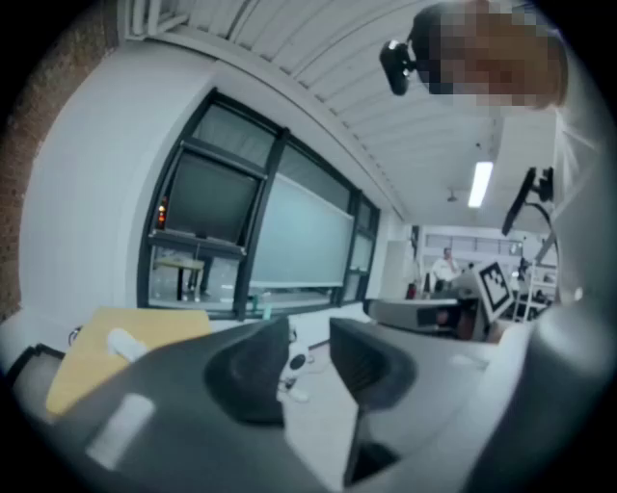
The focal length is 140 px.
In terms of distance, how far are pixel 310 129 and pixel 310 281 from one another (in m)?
2.084

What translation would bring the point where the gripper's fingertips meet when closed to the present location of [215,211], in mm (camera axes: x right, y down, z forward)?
(-972, -419, 1196)

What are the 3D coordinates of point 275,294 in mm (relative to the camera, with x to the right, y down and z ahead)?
(-496, 676, 1984)

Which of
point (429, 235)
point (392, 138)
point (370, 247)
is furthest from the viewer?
point (429, 235)

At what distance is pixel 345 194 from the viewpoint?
2709mm

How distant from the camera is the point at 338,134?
162.7 cm

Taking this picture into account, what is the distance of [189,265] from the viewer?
122.3 cm

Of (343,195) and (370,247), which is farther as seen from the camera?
(370,247)

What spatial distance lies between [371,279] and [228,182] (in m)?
3.550

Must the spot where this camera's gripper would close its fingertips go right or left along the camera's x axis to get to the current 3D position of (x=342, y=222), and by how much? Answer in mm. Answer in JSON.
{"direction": "right", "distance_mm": 582}

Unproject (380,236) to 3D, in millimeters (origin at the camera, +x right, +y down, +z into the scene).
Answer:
(1840, -279, 3567)

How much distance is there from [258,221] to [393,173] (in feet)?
8.947

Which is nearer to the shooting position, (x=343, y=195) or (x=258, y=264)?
(x=258, y=264)

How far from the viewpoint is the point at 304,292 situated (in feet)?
7.744

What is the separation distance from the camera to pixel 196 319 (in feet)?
2.014

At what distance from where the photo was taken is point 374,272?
11.332 ft

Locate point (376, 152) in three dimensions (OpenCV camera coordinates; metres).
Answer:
(1.115, -1.590, 2.055)

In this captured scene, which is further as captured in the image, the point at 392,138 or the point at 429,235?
the point at 429,235

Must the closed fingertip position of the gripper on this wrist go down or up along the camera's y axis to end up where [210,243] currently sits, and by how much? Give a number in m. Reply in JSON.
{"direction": "up", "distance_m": 0.088}

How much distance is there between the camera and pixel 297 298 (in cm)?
226.9

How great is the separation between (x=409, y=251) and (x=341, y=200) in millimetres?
2214

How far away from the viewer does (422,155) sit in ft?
5.754

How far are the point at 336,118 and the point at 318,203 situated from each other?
4.017 feet

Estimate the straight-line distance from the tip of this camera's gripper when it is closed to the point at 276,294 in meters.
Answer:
2.048

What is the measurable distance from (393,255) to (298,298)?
2497mm

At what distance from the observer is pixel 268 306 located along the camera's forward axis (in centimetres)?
145.3

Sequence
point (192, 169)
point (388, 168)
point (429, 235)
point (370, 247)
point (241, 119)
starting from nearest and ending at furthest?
point (192, 169), point (241, 119), point (388, 168), point (370, 247), point (429, 235)
